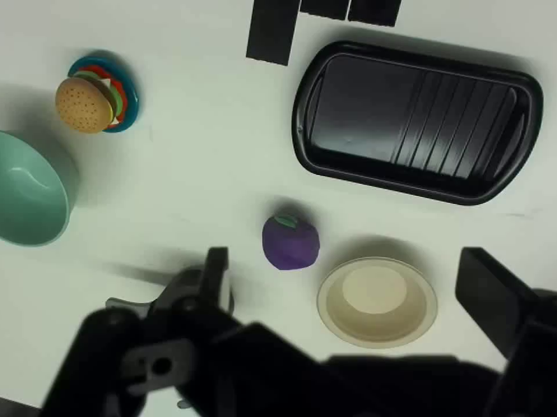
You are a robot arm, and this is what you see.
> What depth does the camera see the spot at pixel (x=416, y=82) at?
47.4 cm.
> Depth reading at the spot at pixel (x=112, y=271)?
68.8 cm.
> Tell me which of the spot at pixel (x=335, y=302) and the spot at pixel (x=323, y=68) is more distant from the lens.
The spot at pixel (x=335, y=302).
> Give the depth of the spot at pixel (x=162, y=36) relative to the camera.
49.8 cm.
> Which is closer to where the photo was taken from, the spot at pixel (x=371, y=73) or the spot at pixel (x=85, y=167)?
The spot at pixel (x=371, y=73).
